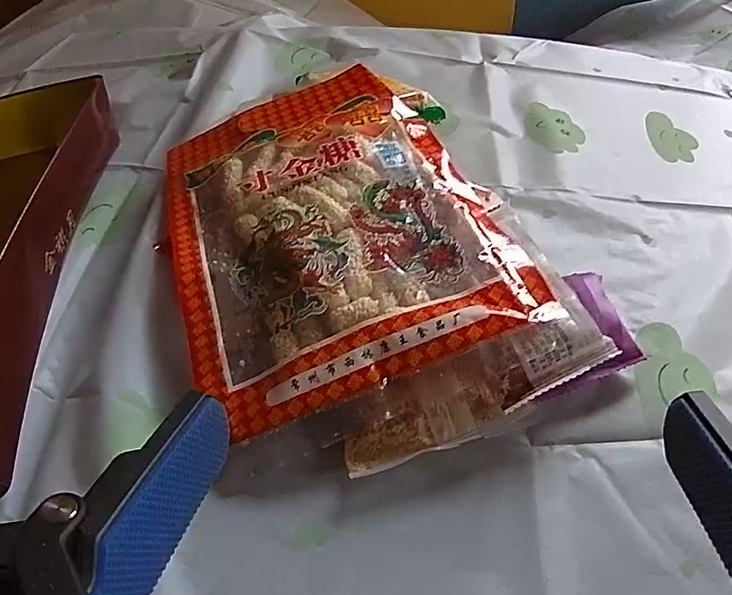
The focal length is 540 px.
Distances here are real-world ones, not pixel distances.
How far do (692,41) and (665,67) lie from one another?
393mm

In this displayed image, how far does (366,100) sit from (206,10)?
0.382 metres

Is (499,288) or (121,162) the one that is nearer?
(499,288)

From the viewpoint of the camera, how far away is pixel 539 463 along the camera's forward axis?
0.642ft

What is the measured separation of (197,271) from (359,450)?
0.106 m

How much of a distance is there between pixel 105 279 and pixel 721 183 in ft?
1.301

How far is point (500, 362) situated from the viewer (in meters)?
0.196

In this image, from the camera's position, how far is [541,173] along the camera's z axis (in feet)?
1.039

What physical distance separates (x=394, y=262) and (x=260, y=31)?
308 millimetres

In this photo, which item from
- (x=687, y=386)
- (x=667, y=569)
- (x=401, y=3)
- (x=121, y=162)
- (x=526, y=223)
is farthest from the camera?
(x=401, y=3)

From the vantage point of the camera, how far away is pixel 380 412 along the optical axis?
19.4 cm

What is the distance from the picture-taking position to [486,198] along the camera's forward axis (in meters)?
0.243

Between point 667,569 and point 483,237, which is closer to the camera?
point 667,569

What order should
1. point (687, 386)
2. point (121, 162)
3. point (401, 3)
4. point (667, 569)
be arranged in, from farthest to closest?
point (401, 3) → point (121, 162) → point (687, 386) → point (667, 569)

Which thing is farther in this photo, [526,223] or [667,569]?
[526,223]

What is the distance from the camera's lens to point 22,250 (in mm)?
219

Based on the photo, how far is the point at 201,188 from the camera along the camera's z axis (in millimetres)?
270

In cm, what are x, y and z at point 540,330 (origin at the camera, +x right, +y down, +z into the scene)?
(6.5, 1.3, 19.6)

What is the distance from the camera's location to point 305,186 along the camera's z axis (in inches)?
9.68

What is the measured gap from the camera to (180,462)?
95 millimetres

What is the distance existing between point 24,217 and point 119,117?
0.582 feet

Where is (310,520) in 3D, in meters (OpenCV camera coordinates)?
(-0.022, 0.082, 0.185)

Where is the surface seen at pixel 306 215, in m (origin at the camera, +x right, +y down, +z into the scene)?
(-0.026, -0.035, 0.233)
